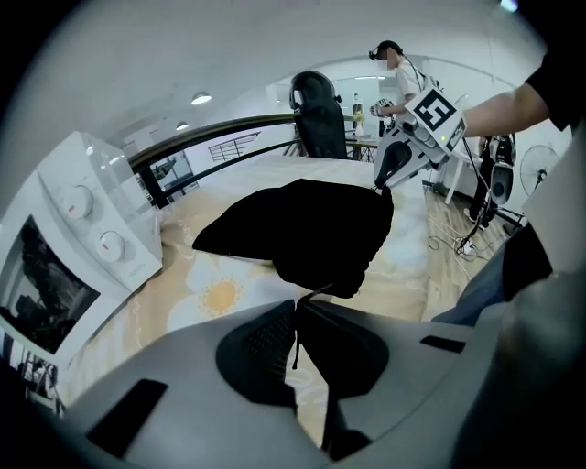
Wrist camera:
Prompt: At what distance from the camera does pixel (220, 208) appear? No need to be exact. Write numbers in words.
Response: three hundred twenty-eight millimetres

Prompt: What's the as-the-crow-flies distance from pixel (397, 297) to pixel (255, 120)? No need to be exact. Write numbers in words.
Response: one thousand forty-eight millimetres

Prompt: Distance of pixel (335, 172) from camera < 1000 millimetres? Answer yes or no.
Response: yes

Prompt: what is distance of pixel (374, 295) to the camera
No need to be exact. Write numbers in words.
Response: one hundred twenty-eight millimetres

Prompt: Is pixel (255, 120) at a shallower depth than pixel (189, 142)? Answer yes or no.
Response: no

